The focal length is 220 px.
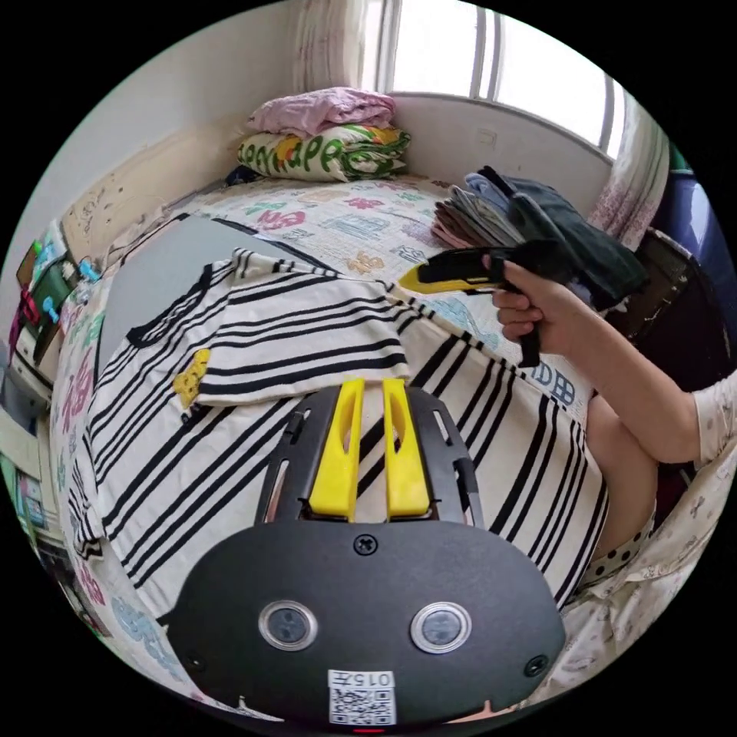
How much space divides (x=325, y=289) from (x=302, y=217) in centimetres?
44.1

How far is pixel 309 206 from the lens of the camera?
0.618 meters

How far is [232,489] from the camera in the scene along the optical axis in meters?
0.186

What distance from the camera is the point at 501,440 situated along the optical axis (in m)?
0.230

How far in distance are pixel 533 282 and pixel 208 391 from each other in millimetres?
389

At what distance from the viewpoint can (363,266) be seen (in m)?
0.400

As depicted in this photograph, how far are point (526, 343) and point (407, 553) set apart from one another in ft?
0.804

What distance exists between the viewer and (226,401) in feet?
0.754

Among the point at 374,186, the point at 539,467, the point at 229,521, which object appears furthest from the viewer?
the point at 374,186

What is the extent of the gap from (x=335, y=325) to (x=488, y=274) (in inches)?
8.02

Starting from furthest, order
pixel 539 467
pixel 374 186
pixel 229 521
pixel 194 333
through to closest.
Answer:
pixel 374 186 → pixel 194 333 → pixel 539 467 → pixel 229 521

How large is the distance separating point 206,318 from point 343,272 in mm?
263

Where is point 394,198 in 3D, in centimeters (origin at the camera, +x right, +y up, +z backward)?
(10.2, 74.3, -71.9)

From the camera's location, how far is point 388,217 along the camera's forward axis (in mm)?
570

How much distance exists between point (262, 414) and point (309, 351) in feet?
0.326

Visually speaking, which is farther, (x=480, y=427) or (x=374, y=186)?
(x=374, y=186)

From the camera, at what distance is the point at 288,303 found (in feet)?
1.029

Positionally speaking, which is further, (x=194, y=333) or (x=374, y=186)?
(x=374, y=186)

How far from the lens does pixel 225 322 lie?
29.1 cm

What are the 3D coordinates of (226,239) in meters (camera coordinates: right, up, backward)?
(-0.413, 0.393, -0.460)

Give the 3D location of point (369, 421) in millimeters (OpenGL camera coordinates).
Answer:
(-1, -49, -231)

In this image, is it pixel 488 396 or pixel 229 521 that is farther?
pixel 488 396

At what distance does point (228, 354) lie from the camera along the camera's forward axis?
0.264 metres
